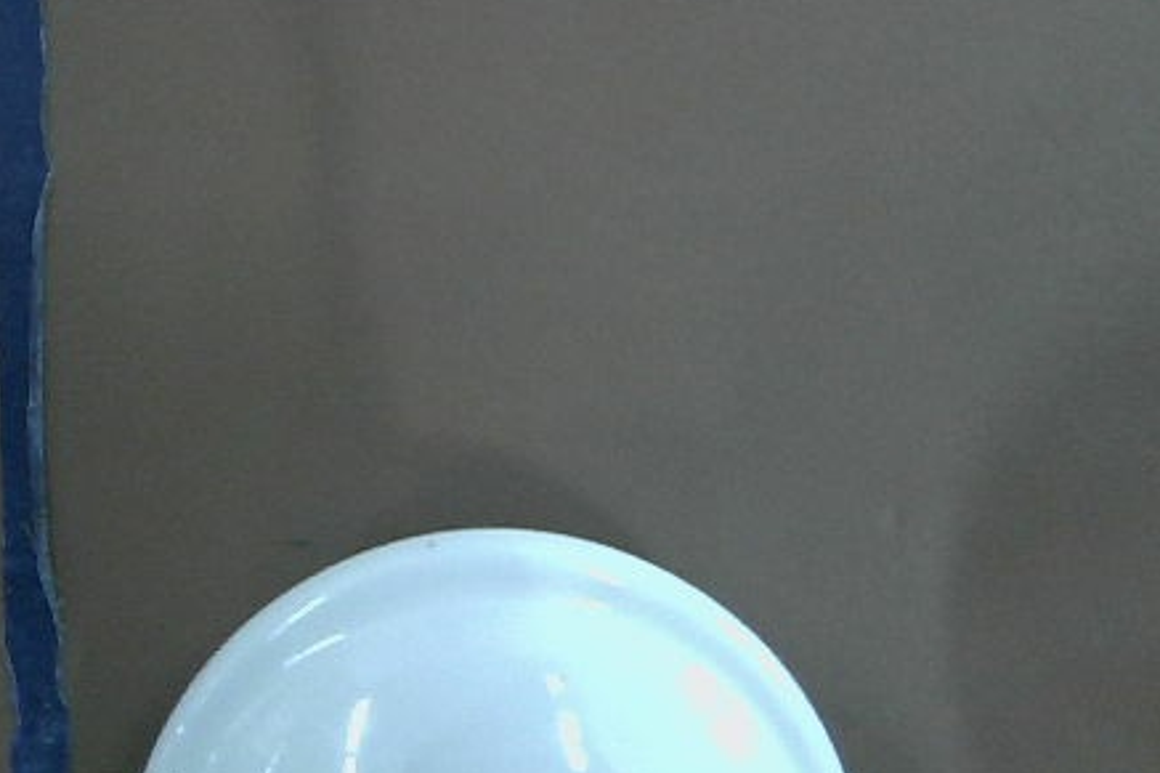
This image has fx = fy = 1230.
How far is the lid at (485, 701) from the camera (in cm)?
18.4
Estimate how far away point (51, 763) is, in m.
0.197
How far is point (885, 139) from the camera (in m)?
0.198
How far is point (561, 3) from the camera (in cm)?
19.8
